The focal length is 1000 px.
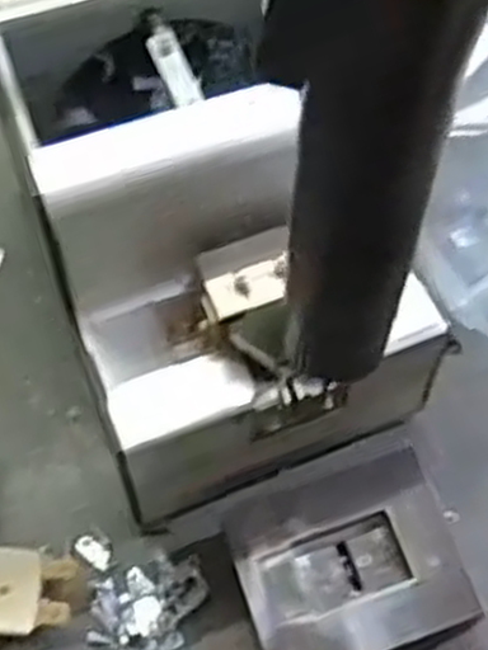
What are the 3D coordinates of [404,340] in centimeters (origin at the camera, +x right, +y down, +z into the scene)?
(5.8, 0.5, 36.2)

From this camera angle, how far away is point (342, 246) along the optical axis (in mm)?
259

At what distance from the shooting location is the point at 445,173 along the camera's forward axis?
18.73 inches

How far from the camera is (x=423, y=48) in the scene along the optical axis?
20.0 cm

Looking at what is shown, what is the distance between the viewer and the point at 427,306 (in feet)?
1.187

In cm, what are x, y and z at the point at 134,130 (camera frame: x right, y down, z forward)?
(-3.5, -6.2, 31.5)

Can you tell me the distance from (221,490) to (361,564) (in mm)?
63

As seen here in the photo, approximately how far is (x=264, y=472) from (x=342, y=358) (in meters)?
0.124

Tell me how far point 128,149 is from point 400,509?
0.173 metres

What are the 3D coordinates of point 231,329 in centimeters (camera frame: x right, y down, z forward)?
(-0.4, 0.1, 33.9)

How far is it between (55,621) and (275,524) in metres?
0.087

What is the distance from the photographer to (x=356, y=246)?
0.259 metres

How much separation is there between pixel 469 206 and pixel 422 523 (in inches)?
6.41

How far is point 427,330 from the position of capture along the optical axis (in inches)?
14.14

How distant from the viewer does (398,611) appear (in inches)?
14.71

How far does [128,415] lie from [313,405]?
0.067 meters

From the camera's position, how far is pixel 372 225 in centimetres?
25.3

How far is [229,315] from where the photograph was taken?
33.7cm
